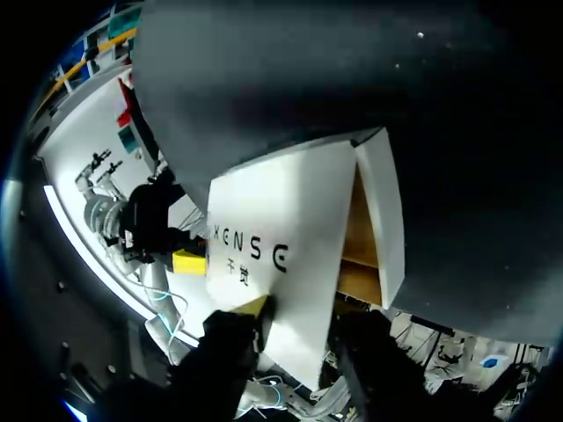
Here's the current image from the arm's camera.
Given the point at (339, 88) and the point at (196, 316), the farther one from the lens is the point at (196, 316).
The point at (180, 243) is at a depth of twenty-five centimetres.
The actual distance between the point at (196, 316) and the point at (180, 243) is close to two hundred fifty-eight centimetres.
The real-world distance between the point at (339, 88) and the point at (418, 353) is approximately two hundred eighty-two centimetres.
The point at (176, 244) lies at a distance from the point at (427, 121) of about thirty-one centimetres.
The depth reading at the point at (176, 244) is twenty-four centimetres.
